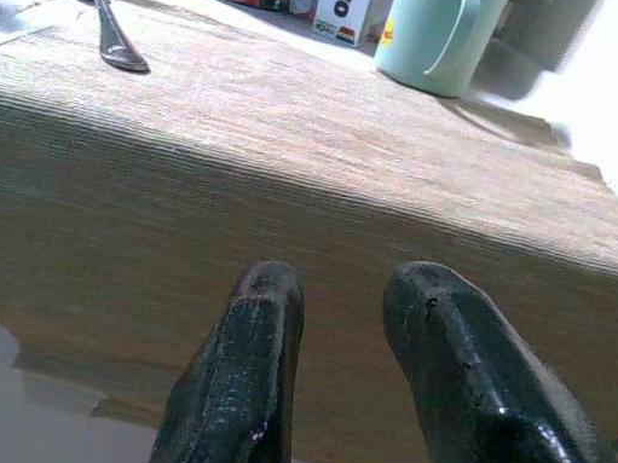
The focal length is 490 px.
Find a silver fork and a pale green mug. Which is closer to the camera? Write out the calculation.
Silver fork: pixel (119, 59), depth ≈ 23.3 cm
Pale green mug: pixel (446, 9), depth ≈ 34.5 cm
Comparison: 23.3 < 34.5
Closer: silver fork
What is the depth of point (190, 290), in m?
0.22
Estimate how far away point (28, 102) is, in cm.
17.5
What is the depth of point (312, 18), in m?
0.48
